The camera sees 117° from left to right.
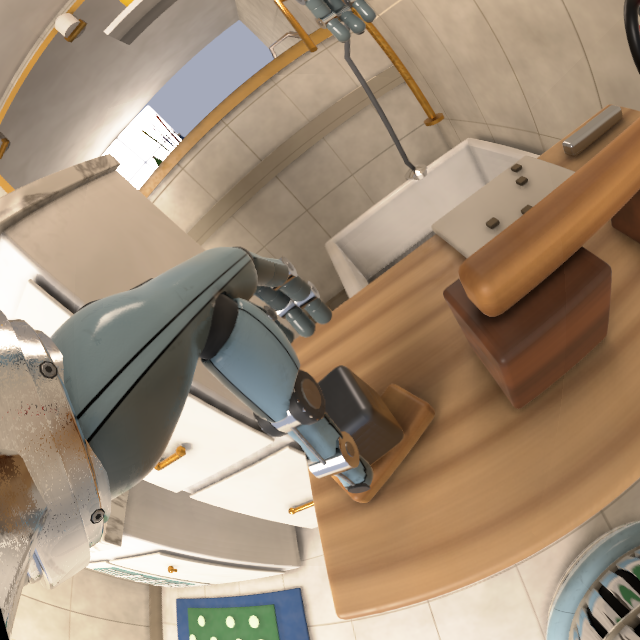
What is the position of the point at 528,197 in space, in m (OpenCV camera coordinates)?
(0.242, -0.142, 0.288)

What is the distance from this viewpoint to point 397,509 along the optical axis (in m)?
0.211

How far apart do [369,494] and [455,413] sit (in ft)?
0.315

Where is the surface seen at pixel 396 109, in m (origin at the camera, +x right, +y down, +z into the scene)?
(0.382, -1.050, 1.287)

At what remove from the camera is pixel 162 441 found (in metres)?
0.065

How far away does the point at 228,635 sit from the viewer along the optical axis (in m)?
0.883

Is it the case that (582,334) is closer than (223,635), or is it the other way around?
(582,334)

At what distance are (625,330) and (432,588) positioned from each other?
241mm

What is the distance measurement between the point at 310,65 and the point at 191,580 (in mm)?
2432

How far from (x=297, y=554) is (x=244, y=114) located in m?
1.946

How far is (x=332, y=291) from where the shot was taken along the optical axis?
1867 millimetres

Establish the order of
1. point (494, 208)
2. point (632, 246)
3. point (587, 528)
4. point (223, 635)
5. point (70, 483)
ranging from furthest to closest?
point (223, 635) > point (587, 528) > point (494, 208) > point (632, 246) > point (70, 483)

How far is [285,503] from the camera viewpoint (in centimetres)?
82.0

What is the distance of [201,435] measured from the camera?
557 millimetres

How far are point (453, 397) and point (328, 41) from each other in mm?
1570

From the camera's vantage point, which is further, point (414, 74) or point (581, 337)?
point (414, 74)

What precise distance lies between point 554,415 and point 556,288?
95 millimetres

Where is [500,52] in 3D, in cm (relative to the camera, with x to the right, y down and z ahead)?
(53.5, -79.3, 57.4)

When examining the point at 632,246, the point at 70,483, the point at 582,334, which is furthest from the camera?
the point at 632,246

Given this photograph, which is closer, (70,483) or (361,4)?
(70,483)

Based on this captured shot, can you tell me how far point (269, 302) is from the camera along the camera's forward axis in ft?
0.769

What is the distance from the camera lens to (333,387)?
8.82 inches

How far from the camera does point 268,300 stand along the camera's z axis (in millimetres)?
232
